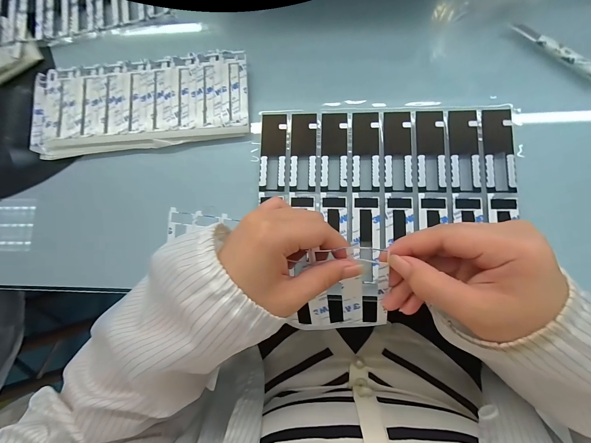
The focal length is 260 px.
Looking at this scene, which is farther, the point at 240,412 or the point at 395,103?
the point at 395,103

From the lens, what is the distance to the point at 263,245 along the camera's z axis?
16.4 centimetres

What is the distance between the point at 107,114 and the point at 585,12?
53.2cm

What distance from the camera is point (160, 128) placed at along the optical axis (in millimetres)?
288

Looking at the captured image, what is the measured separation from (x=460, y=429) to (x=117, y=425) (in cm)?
27.8

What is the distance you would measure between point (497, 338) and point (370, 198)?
0.498 ft

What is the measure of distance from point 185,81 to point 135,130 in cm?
7.8

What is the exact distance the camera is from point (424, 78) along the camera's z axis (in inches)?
13.79

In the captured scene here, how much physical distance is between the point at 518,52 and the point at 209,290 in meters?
0.395

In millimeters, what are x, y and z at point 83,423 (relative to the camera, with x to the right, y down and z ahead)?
(-160, 153, 196)

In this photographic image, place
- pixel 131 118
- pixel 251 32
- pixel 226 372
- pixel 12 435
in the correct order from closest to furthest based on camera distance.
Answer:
pixel 12 435 → pixel 131 118 → pixel 251 32 → pixel 226 372

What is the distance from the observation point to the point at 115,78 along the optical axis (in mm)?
301

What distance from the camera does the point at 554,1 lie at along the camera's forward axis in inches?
11.01

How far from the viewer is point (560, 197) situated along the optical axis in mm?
313

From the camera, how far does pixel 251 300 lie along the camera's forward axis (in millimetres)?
162

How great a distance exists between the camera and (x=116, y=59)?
304mm

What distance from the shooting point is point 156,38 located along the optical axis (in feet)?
1.008

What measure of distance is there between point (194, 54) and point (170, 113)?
77 mm

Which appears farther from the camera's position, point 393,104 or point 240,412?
point 393,104

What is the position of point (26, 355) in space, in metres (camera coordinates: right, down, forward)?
(-0.809, 0.404, 0.781)

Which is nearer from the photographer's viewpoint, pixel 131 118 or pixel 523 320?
pixel 523 320

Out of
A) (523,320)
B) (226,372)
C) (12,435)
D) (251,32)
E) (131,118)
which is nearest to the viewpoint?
(523,320)

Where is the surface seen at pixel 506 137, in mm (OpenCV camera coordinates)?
(212, -85, 260)
